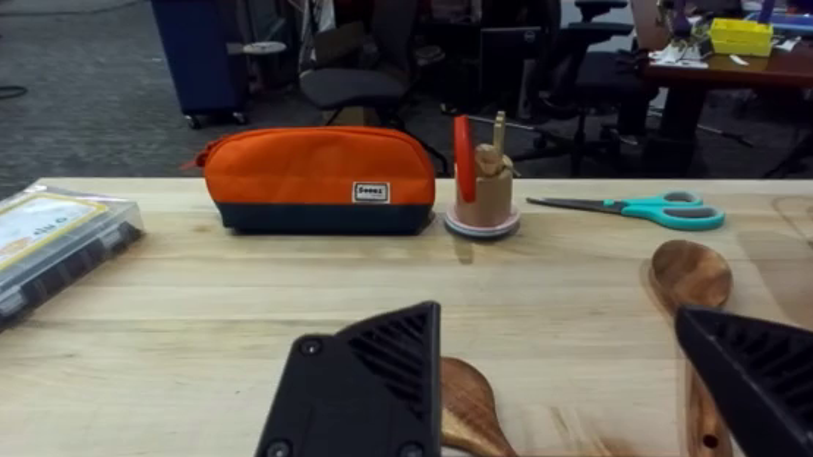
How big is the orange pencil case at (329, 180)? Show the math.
Actual size ≈ 23.2 cm
Edge pixels: (205, 180), (434, 180)
Size in pixels = 434 - 205 = 229 px
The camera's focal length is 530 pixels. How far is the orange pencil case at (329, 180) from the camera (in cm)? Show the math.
Distance = focal length × actual size / size in pixels = 530 × 23.2 / 229 = 53.7 cm
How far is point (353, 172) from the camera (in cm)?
53.8
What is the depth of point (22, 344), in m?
0.424
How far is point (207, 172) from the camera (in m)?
0.544
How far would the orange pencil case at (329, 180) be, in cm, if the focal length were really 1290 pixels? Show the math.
Distance = focal length × actual size / size in pixels = 1290 × 23.2 / 229 = 130.7 cm
